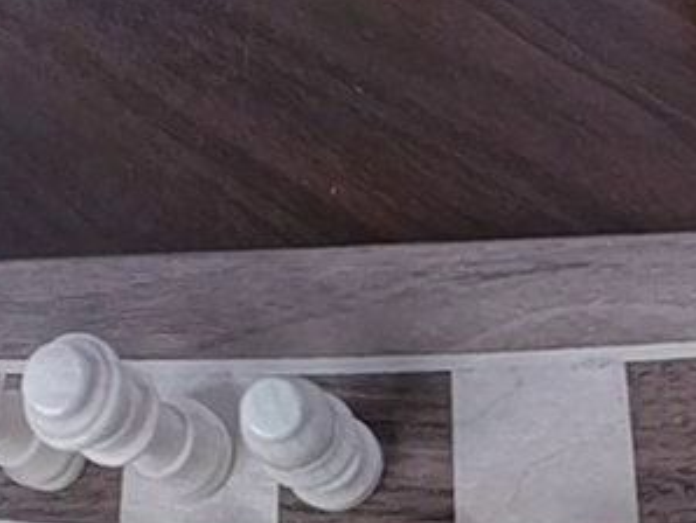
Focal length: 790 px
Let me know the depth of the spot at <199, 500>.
5.4 inches
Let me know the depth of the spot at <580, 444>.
5.0 inches
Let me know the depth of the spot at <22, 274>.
6.5 inches
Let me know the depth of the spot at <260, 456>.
4.0 inches
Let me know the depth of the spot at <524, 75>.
7.5 inches
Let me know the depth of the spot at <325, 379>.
5.6 inches
